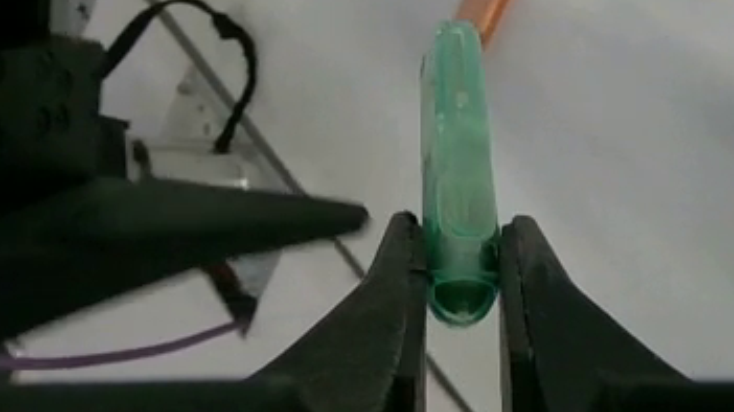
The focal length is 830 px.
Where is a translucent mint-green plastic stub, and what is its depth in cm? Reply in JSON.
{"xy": [461, 162], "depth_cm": 14.7}
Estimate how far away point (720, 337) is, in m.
0.391
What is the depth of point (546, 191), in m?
0.462
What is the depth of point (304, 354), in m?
0.085
